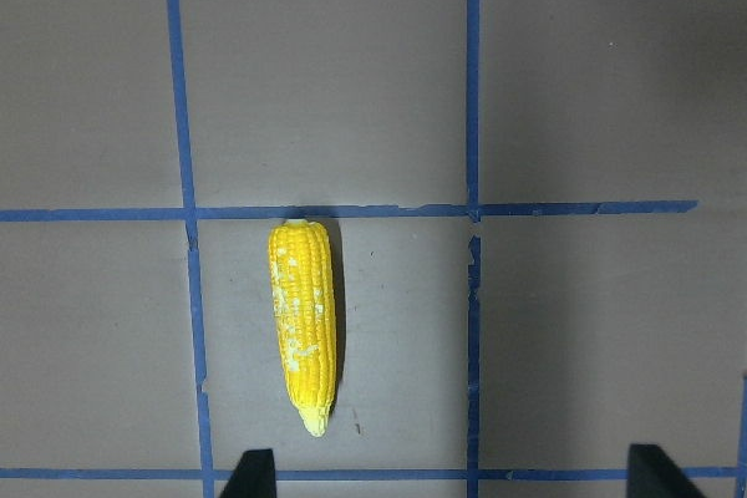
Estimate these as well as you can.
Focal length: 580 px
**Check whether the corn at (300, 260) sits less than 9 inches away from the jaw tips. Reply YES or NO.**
NO.

